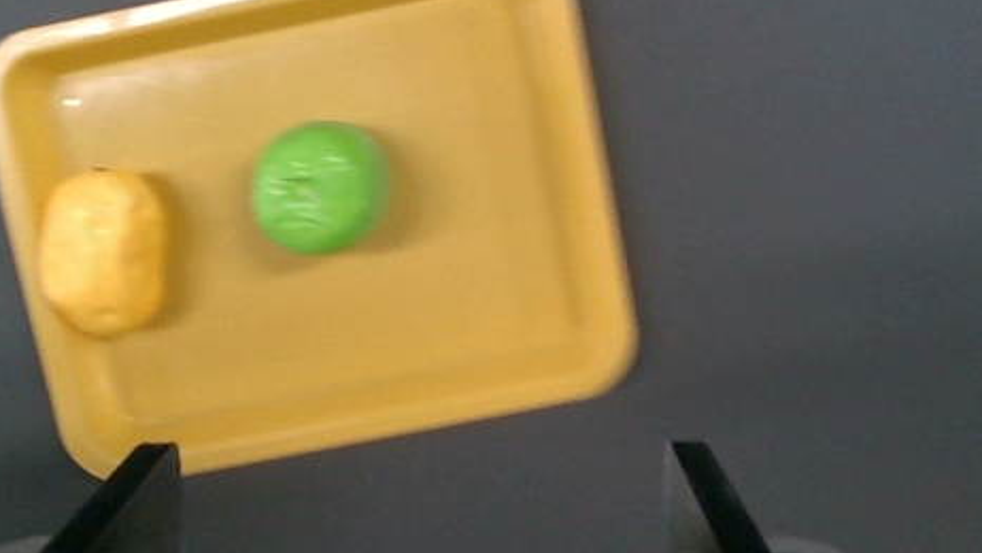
please estimate depth for the potato at pixel 107,249
(in centimeters)
42.7

teleop here, will the apple at pixel 324,190 fit between the pads at 10 centimetres open?
Yes.

How far away does the apple at pixel 324,190 sit from the point where this was shot in centimeters?
42.9

Camera-to-tray at pixel 574,245 range in centimeters?
47.6

